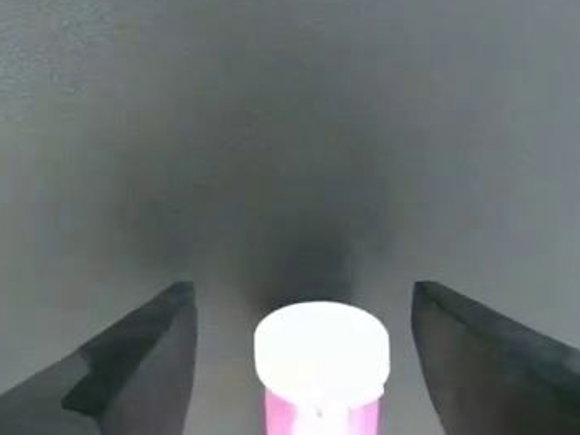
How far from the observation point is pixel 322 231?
0.383 ft

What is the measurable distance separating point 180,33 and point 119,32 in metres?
0.011

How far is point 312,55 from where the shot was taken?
0.105 meters

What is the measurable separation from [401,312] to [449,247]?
0.060 feet

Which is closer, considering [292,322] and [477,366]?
[477,366]

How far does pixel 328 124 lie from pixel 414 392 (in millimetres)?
70

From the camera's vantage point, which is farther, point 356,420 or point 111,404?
point 356,420

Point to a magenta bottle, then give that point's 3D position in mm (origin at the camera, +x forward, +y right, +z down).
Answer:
(320,406), at (95, 5, 33)

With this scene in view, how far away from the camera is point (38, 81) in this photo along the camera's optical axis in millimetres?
99

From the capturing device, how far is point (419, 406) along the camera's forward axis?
135 millimetres

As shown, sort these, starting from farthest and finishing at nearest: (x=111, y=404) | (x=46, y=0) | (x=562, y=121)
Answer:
(x=562, y=121)
(x=46, y=0)
(x=111, y=404)

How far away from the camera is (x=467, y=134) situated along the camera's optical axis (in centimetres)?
11.5

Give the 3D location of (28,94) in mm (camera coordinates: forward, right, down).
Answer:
(99, -51, -24)

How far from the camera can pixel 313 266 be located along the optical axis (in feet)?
0.390

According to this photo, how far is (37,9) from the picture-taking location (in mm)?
95

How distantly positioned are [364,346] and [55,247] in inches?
2.61

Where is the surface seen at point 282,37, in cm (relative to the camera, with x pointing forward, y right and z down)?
(10.3, -0.2, -3.5)

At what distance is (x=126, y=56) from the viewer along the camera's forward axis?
0.100m
